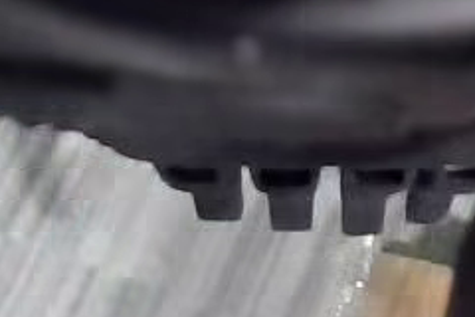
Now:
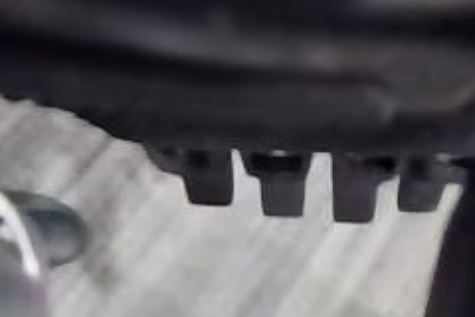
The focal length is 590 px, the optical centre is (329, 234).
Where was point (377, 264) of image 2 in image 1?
hidden
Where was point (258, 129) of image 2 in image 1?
on the gripper
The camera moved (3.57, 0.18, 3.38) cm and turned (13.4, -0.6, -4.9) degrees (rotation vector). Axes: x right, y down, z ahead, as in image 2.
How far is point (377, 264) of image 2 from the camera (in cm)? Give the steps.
Same point in image 1: hidden, so can't triangulate
Depth by eye ~ 77.9 cm
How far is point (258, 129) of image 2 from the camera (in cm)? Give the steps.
Same point in image 1: it moves with the camera, so can't triangulate
Depth by eye ~ 6.5 cm
